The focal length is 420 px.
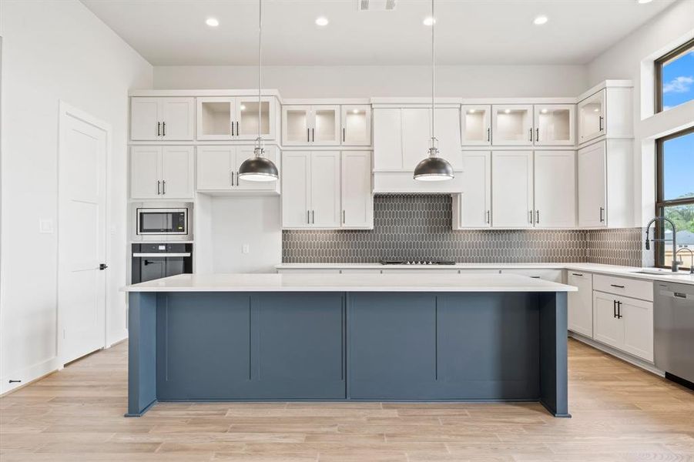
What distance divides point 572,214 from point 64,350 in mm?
5772

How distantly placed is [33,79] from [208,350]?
2.73 meters

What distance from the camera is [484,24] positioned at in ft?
14.8

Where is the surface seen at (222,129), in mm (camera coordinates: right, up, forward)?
(-1538, 1248, 5145)

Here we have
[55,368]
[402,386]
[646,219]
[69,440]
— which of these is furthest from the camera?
[646,219]

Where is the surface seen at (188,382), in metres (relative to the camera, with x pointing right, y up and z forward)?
(-1.14, -1.09, 3.01)

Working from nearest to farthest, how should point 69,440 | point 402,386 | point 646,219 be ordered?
point 69,440 → point 402,386 → point 646,219

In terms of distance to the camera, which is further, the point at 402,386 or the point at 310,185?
the point at 310,185

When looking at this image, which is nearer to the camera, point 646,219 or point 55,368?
point 55,368

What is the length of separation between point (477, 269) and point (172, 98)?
422cm

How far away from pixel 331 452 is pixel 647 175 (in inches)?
173

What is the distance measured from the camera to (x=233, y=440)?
246 centimetres

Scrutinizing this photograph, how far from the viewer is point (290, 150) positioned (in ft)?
17.2

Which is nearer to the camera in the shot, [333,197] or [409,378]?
[409,378]

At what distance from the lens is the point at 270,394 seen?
3.00 m

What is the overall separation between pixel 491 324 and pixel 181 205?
151 inches

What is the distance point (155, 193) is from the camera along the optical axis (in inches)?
198

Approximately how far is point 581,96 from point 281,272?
14.0 ft

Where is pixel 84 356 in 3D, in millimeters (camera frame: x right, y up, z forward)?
(-2620, -1256, 4164)

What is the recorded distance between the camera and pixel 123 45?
4914mm

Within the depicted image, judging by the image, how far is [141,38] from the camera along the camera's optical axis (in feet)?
15.9

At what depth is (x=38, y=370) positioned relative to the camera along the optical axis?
3518mm

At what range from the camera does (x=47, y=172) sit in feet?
12.0
